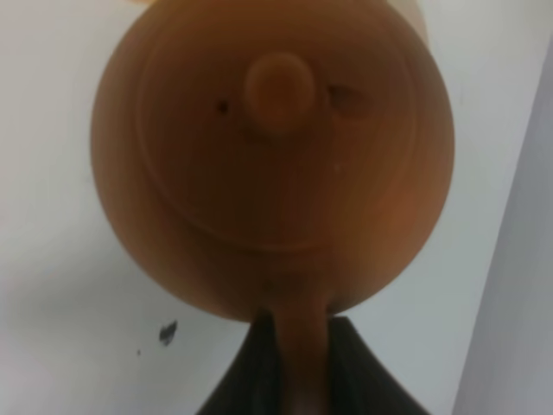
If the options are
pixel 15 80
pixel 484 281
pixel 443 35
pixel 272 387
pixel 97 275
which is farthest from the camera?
pixel 484 281

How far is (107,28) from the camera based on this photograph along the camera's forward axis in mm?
170

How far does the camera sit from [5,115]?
161 mm

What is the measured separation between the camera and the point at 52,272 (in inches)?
7.45

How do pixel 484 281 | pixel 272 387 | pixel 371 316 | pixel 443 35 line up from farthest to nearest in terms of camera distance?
pixel 484 281, pixel 371 316, pixel 443 35, pixel 272 387

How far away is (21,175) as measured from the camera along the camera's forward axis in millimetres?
171

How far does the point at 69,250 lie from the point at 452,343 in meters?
0.306

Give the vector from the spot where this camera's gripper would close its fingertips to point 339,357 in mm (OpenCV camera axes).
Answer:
(9, -3, -24)

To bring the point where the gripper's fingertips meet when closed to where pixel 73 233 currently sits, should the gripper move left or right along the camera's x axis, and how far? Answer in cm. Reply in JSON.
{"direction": "left", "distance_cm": 7.6}

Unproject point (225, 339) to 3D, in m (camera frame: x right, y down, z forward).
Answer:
(-0.026, 0.064, 0.257)

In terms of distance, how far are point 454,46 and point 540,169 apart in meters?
0.154

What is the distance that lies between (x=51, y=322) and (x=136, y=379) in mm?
53

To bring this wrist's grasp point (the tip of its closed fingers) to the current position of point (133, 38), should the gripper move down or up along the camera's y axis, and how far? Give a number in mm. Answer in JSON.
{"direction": "up", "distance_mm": 84}

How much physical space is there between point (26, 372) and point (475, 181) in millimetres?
276

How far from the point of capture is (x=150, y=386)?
238mm

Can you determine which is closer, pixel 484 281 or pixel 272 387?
pixel 272 387

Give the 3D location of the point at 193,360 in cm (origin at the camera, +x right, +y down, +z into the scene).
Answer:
(-4.0, 7.1, 24.8)

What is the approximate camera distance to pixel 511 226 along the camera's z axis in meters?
0.406

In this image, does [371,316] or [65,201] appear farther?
[371,316]

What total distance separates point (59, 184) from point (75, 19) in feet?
0.176

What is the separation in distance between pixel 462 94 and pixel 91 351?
0.235 metres

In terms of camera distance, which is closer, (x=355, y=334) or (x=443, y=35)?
(x=355, y=334)

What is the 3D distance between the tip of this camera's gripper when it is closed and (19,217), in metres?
0.107

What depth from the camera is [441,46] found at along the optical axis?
0.900ft

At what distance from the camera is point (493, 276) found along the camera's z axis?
415 millimetres

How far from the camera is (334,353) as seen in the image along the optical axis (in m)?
0.098

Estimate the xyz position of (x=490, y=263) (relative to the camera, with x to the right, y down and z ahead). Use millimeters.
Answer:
(154, 40, 386)
